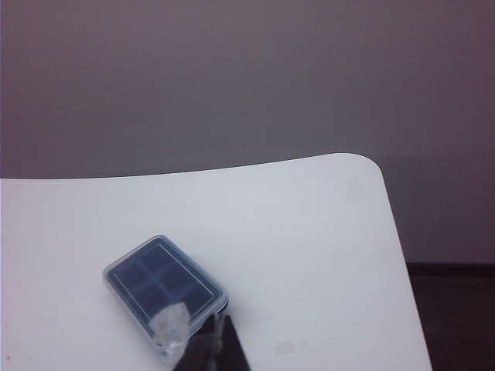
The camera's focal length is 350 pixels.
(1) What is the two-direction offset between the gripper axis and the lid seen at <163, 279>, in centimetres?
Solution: left 7 centimetres, down 15 centimetres
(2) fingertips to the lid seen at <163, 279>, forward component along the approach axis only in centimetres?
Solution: 16 centimetres
